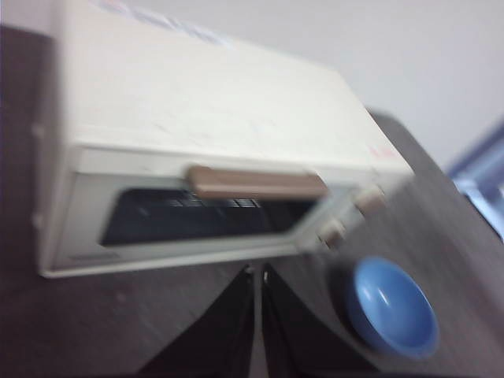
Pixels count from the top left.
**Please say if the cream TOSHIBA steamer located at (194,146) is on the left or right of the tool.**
That's left.

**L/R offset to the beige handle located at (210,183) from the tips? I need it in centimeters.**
For the beige handle located at (210,183): 3.7 centimeters to the left.

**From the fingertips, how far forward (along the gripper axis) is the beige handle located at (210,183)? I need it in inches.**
Estimated 5.8 inches.

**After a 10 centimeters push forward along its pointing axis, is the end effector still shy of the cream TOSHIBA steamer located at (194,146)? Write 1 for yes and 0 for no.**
1

